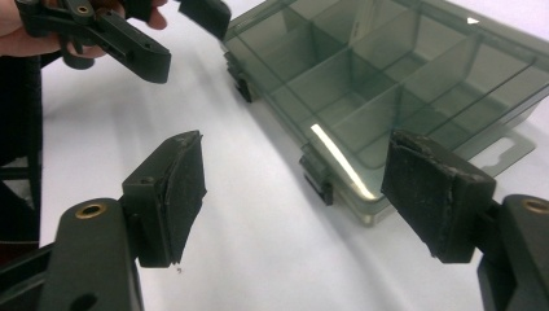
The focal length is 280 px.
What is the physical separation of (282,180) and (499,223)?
13.9 centimetres

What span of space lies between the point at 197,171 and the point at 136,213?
2.9 cm

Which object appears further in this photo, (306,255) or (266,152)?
(266,152)

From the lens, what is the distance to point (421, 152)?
0.282ft

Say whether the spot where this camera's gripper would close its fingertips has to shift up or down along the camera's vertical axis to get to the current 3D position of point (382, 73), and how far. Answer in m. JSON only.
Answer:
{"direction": "up", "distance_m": 0.060}

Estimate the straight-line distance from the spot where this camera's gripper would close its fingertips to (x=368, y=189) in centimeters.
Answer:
4.2

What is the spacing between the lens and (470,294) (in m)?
0.136

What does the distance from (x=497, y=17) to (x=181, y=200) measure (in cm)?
28.0

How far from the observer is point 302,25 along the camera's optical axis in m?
0.219

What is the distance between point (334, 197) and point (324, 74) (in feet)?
0.279

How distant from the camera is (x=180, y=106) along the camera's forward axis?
27.2 centimetres

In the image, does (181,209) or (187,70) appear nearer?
(181,209)

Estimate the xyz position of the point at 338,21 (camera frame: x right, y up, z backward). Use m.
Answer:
(0.054, 0.112, -0.232)

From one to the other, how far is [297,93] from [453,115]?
0.095 m

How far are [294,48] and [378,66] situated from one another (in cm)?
6.9

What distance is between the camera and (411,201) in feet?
0.301

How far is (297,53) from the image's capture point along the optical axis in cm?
23.4

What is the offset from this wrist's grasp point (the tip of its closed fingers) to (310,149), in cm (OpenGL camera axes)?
(1.2, 1.2, -5.0)

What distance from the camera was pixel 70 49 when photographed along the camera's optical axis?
222mm

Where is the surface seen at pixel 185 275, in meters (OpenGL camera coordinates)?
(-0.056, -0.076, -0.180)

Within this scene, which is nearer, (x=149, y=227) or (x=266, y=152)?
(x=149, y=227)

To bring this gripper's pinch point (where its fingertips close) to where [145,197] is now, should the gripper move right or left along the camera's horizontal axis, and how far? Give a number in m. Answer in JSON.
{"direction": "left", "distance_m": 0.040}

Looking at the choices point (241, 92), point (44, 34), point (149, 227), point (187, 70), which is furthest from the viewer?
point (187, 70)

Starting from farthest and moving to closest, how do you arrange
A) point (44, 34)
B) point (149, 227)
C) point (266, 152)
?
1. point (266, 152)
2. point (44, 34)
3. point (149, 227)

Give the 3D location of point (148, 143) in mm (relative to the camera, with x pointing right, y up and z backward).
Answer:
(-115, 12, -257)

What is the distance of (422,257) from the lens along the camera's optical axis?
15.0 cm

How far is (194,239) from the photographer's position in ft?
0.629
